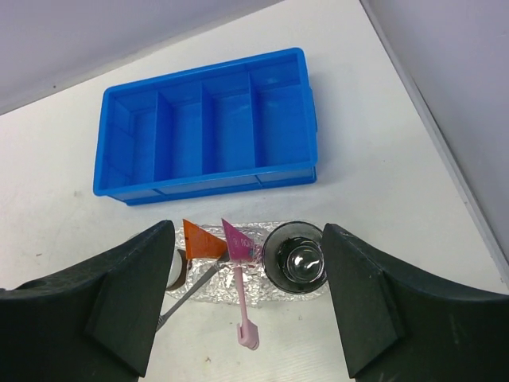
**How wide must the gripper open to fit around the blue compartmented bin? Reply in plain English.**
Maybe 20.3 centimeters.

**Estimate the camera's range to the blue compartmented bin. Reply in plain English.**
55.6 centimeters or so.

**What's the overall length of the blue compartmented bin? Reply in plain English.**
Somewhere around 35.0 centimeters.

